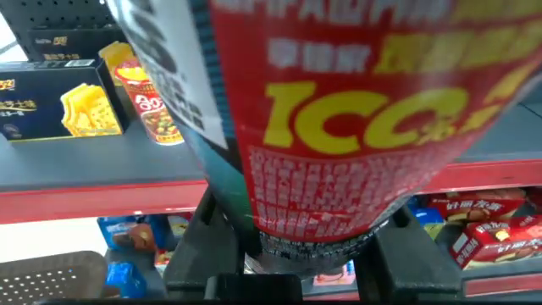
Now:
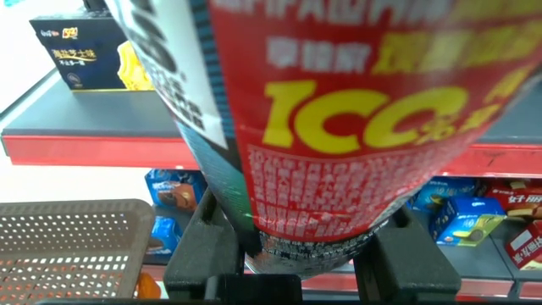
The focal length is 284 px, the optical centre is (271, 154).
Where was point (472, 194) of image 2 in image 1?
[417, 206]
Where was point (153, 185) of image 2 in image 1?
[107, 229]
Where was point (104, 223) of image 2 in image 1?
[50, 281]
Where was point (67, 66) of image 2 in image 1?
[3, 117]
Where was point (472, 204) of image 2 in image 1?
[417, 215]
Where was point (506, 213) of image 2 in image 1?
[446, 219]
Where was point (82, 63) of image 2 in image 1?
[21, 113]
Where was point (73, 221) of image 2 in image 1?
[12, 284]
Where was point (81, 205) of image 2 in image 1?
[22, 265]
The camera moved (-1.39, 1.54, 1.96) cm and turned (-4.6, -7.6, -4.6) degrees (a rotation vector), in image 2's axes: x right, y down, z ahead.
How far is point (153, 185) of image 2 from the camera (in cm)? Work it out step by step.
Same point in image 1: (107, 229)
Lens distortion: small
Without the rotation = (107, 229) rotated by (4.6, 7.6, 4.6) degrees = (152, 190)
Parallax in y = 190 - 185 = 5 px, too small to triangulate
Estimated depth ≈ 66.1 cm
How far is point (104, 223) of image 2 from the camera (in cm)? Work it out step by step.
Same point in image 1: (50, 281)
Lens distortion: small
Without the rotation = (50, 281) rotated by (4.6, 7.6, 4.6) degrees = (103, 231)
Parallax in y = 231 - 223 = 8 px, too small to triangulate
Estimated depth ≈ 32.9 cm
